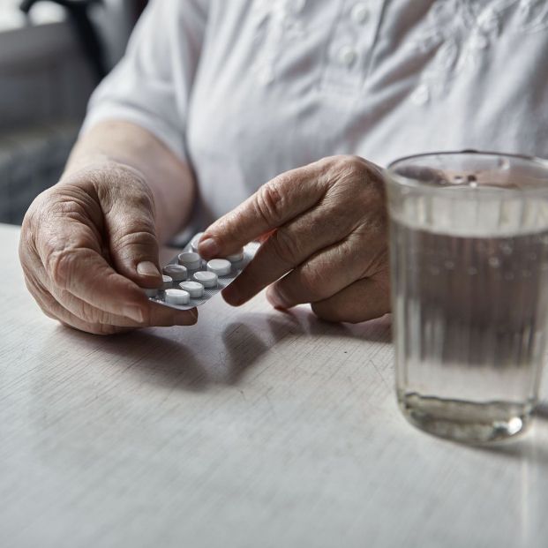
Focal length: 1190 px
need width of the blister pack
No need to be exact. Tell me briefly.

Approximately 3 cm.

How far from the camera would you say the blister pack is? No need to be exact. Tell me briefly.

About 66 cm from the camera.

